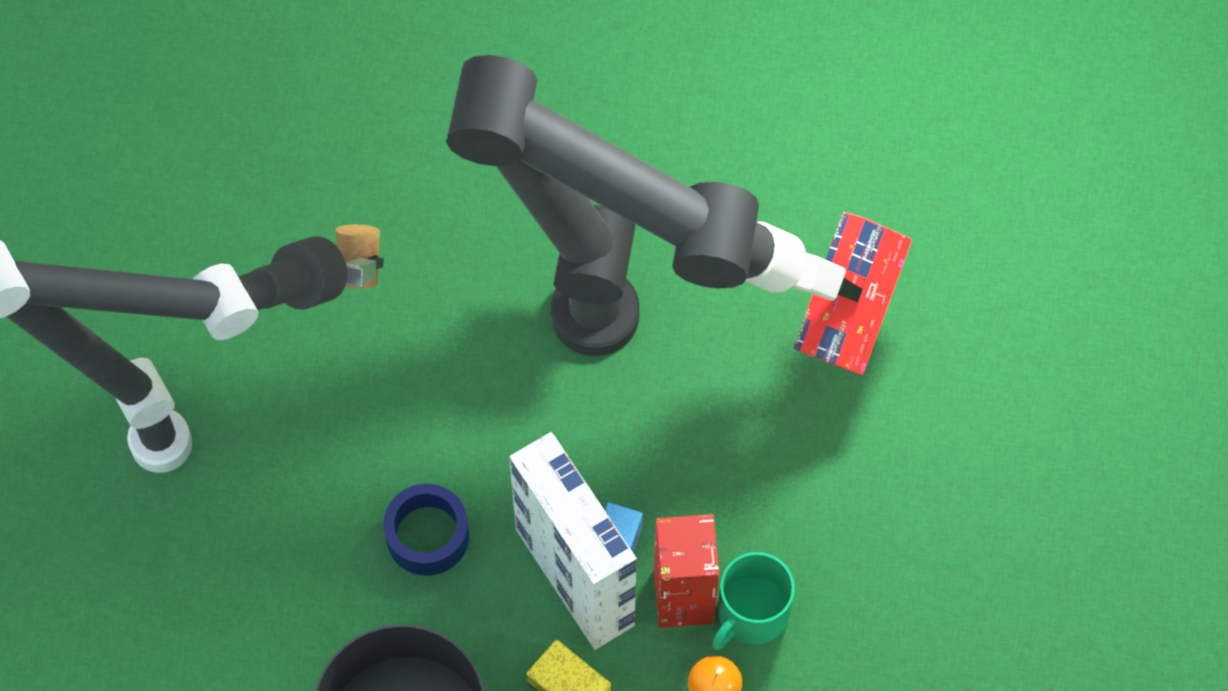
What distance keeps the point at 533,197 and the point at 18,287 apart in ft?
2.011

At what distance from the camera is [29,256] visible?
354.8 cm

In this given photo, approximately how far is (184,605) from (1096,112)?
1.340 metres

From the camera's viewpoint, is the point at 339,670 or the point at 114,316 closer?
the point at 339,670

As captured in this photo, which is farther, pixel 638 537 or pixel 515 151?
pixel 638 537

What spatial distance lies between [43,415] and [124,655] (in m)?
0.336

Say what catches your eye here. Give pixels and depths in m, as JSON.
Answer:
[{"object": "box", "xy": [574, 540], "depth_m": 3.130}]

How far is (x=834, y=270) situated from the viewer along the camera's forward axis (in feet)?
10.542

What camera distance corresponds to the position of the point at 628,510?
3348mm

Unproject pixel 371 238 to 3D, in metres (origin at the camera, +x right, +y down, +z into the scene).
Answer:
(-0.286, -0.126, 3.262)

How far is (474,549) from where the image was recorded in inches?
133.50

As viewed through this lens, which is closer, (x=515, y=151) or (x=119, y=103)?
(x=515, y=151)

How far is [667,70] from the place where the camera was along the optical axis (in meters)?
3.657

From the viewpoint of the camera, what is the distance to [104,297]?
9.674ft

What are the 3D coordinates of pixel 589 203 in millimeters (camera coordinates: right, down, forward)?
(-29, -166, 3239)

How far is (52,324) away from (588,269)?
655 mm

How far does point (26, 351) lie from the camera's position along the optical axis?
11.467 ft

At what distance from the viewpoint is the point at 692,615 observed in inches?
130.47
